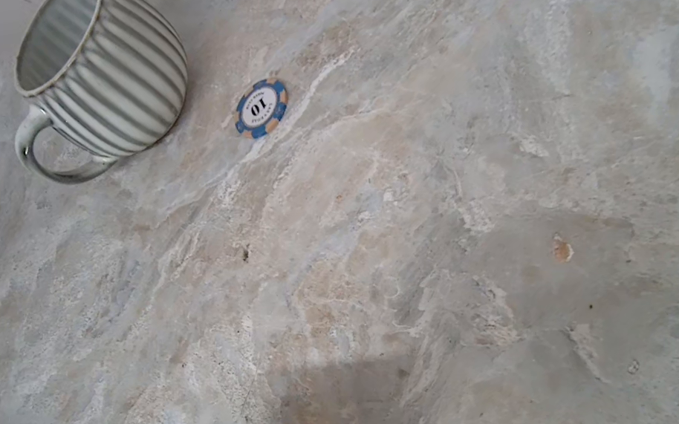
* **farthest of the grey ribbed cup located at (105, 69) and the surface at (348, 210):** the grey ribbed cup located at (105, 69)
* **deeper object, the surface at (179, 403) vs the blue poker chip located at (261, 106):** the blue poker chip located at (261, 106)
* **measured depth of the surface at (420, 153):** 27 cm
